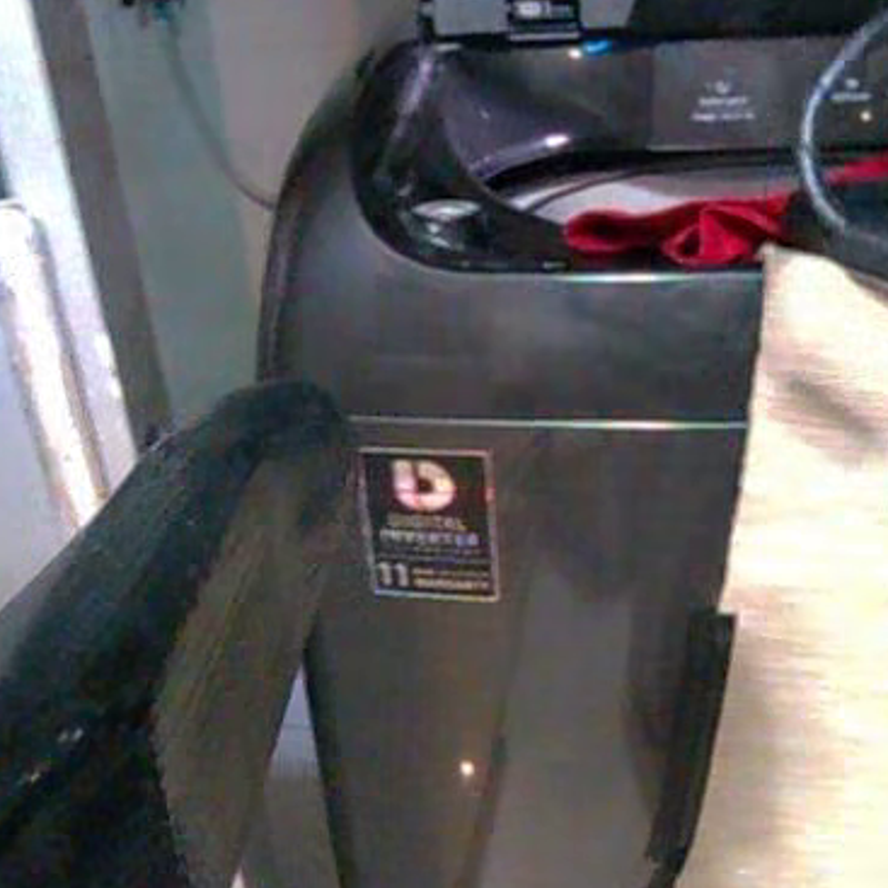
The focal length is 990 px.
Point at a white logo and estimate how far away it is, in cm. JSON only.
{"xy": [424, 487], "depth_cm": 32.7}
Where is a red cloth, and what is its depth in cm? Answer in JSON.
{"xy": [714, 233], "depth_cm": 33.6}
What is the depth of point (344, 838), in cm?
41.0
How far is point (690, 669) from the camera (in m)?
0.340
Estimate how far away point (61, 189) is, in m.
0.275
